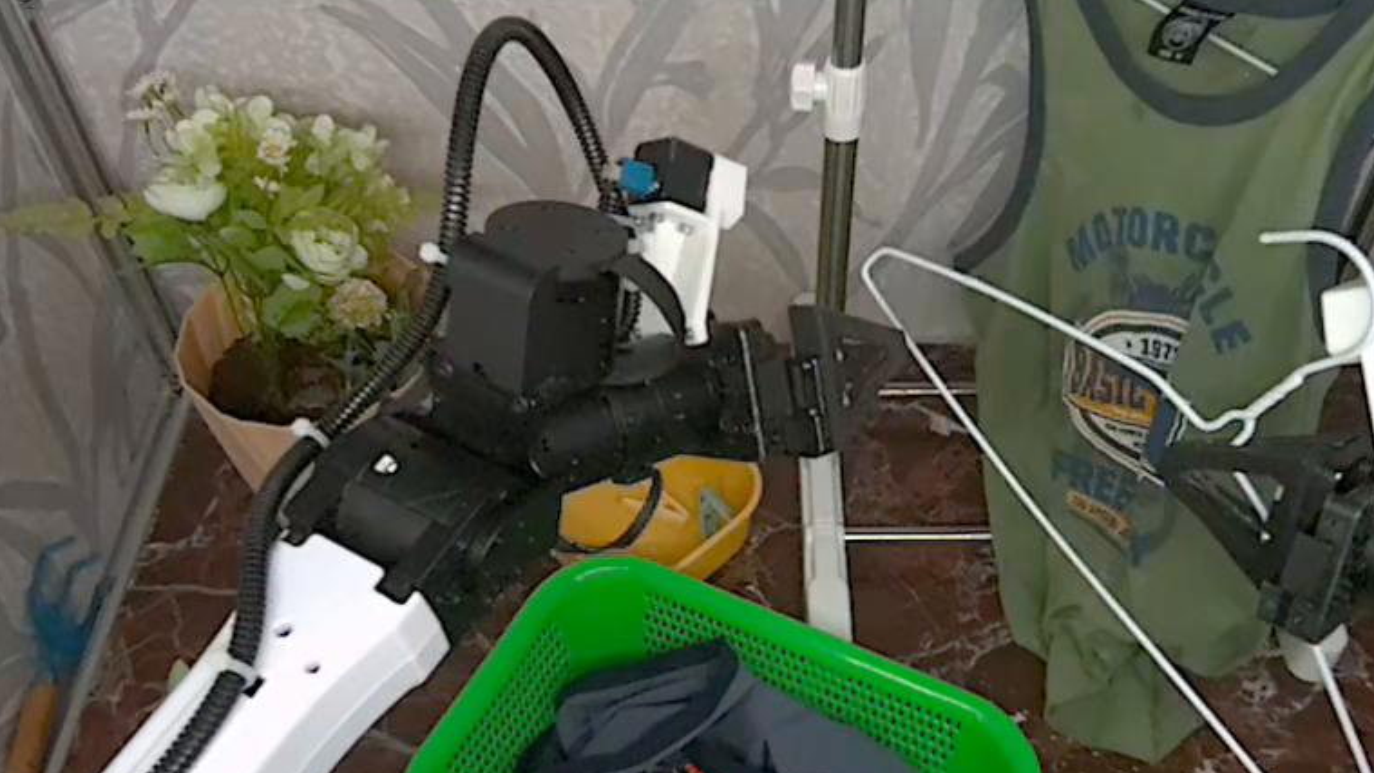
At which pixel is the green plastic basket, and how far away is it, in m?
(969, 768), 0.885 m
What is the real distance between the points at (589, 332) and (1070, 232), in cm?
53.5
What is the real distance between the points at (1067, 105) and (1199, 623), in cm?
37.3
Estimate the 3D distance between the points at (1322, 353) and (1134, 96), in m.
0.370
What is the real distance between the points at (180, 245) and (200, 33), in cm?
20.5
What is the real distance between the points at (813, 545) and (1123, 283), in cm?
31.3
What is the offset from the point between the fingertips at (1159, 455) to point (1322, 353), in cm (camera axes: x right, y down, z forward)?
4.2, -4.0, -7.6
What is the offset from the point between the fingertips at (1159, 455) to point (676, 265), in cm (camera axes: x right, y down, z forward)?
-22.2, -8.8, 0.7
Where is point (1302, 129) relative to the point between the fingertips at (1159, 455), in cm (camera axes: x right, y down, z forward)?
11.9, -18.2, 12.9
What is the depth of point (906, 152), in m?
1.123
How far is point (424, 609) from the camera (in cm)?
48.5
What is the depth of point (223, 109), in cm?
92.7
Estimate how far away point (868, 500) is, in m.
1.126
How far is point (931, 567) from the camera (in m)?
1.079
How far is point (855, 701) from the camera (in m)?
0.930
